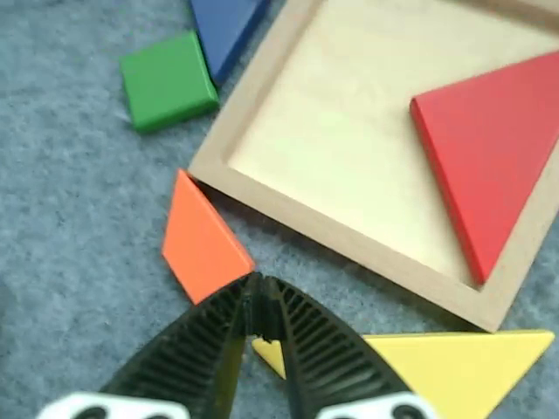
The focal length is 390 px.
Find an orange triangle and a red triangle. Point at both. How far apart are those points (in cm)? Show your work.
Orange triangle: pixel (203, 240), depth: about 14.4 cm
Red triangle: pixel (489, 148), depth: about 13.1 cm
Difference in the image plane: about 10.3 cm
Depth difference = 14.4 - 13.1 = 1.3 cm
Total distance = sqrt(difference in the image plane^2 + depth difference^2) = sqrt(10.3^2 + 1.3^2) = 10.4 cm
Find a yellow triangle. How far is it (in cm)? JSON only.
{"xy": [453, 367], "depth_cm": 12.2}
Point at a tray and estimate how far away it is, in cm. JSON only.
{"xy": [349, 236], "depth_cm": 13.5}
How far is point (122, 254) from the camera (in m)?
0.16
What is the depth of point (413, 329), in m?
0.13
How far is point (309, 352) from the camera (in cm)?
8.9
